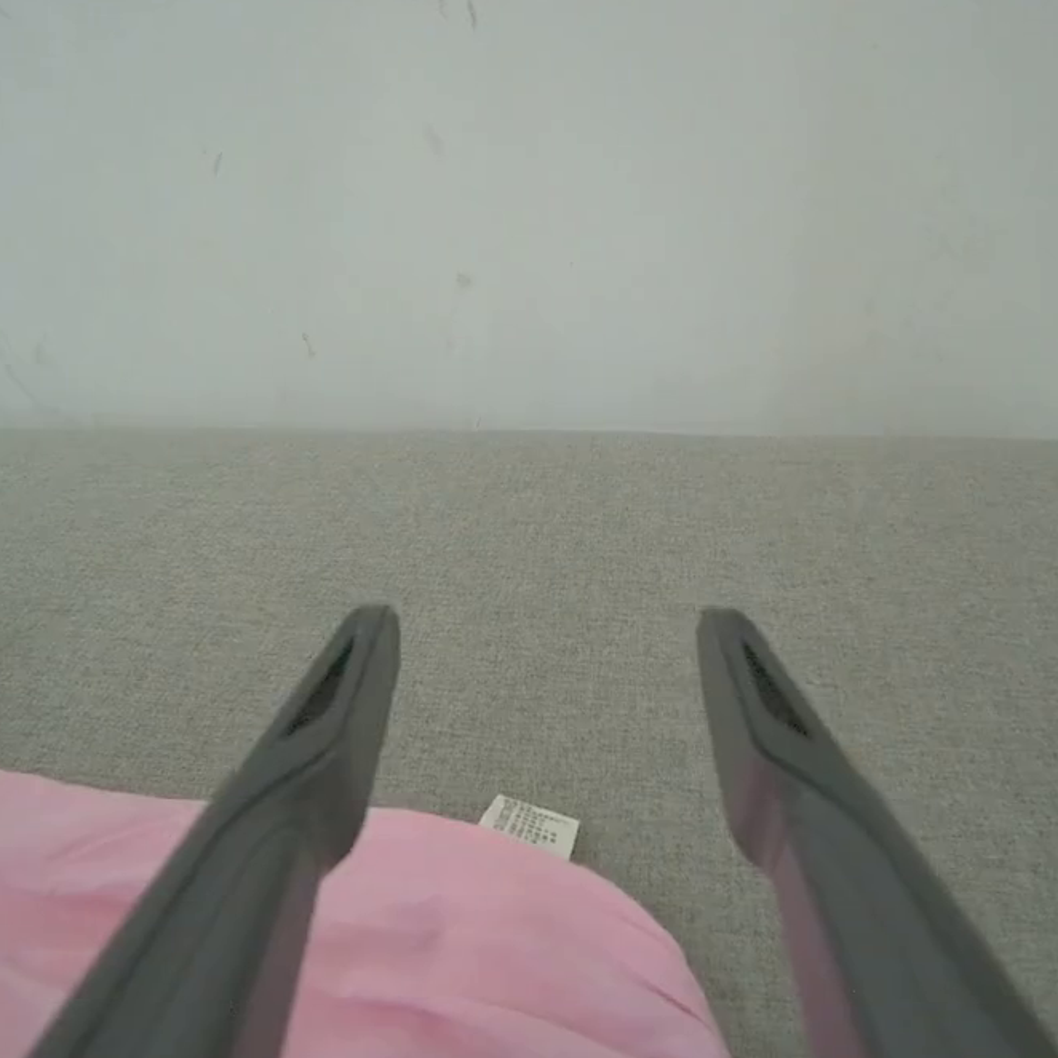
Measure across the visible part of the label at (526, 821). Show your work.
Physical size ≈ 2.8 cm
Edges: (489, 806), (576, 841)
Apparent size = √((576 - 489)² + (841 - 806)²) = 94 px
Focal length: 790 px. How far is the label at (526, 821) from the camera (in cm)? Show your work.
Depth = focal length · physical size / apparent size = 790 · 2.8 / 94 = 23.5 cm
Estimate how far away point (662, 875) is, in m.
0.223
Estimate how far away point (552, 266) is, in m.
0.521
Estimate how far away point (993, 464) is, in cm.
41.0
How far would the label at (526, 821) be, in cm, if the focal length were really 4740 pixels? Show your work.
Depth = focal length · physical size / apparent size = 4740 · 2.8 / 94 = 141.2 cm
